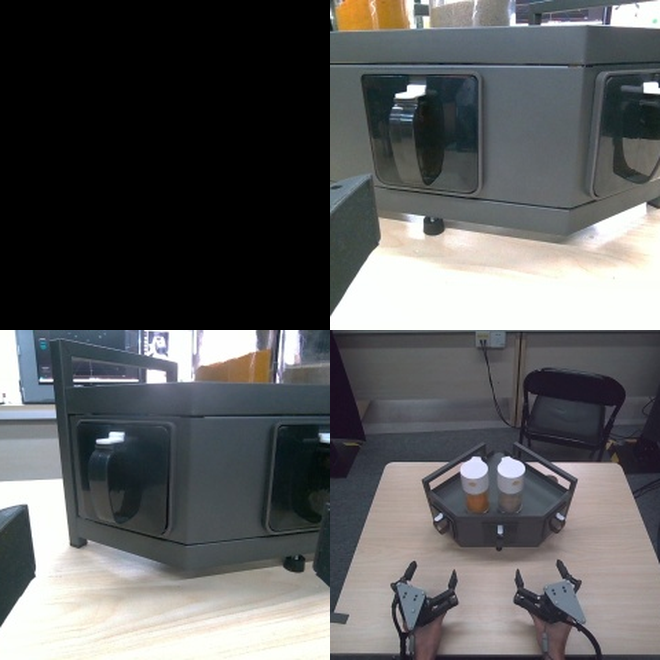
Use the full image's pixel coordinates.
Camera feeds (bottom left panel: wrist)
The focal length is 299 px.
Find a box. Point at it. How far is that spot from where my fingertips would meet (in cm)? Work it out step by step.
Where the fingertips would meet: at (171, 512), depth ~ 11.2 cm
Box: at (224, 468), depth ~ 19.4 cm
Forward = object depth - fingertip depth = 19.4 - 11.2 = 8.2 cm
Right of the fingertips ~ 4.3 cm
Down from the fingertips ~ -2.4 cm
Straight-line distance = sqrt(forward**2 + right**2 + down**2) = sqrt(8.2**2 + 4.3**2 + (-2.4)**2) = 9.6 cm
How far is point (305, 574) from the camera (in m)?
0.231
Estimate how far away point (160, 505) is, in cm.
20.4
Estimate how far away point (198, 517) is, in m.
0.200
